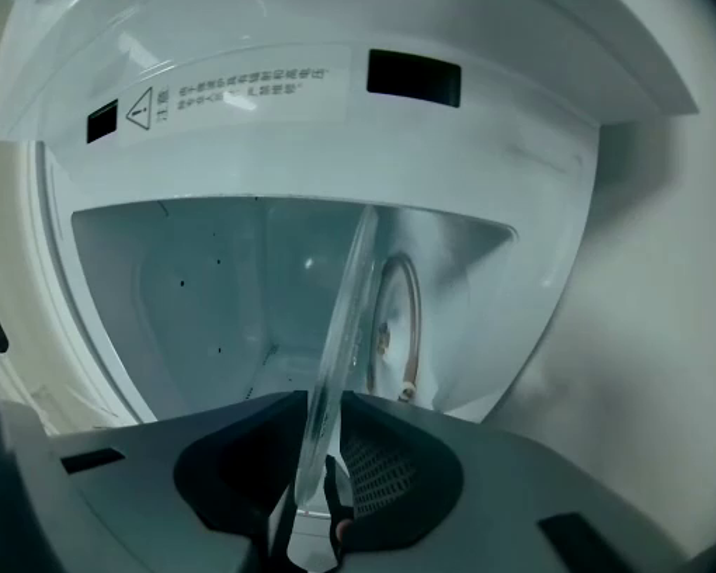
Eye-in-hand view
> Distance of the spot at pixel (233, 174) relative to the spot at pixel (301, 160)? Give it in centimetres. Leave out the unit.
1.8
> What's the distance from my viewpoint to the spot at pixel (233, 174)? Give it in centimetres. Leave out the unit.
4.4
> in the picture how much farther away the spot at pixel (177, 402) is than the spot at pixel (148, 226)
Give it in centimetres. Leave out the unit.
2.8
> From the camera, how far is the spot at pixel (301, 160)? Give it in centimetres. Leave out the unit.
4.4
> What's the spatial distance between the spot at pixel (143, 212) and the spot at pixel (367, 148)? Give it in centimetres. Leave out the unit.
14.2
